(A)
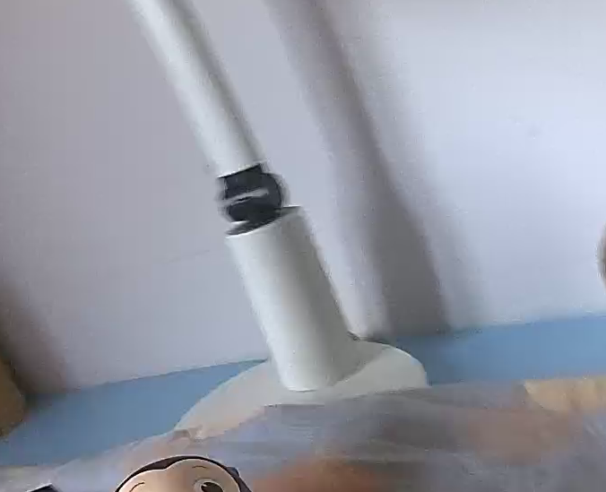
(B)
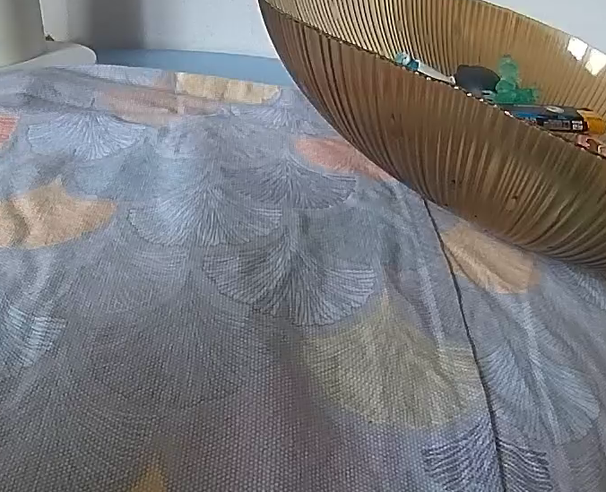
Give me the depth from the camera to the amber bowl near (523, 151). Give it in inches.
6.8 inches

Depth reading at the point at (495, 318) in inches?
9.0 inches

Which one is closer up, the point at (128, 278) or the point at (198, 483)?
the point at (198, 483)

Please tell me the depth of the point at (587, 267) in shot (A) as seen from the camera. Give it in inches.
13.2 inches

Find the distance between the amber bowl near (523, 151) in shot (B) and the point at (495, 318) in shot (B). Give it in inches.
3.3 inches

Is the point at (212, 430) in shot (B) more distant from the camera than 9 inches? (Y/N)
N

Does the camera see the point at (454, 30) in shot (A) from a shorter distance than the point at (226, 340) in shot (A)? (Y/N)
Y

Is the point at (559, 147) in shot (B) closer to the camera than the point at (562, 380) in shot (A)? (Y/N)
Y

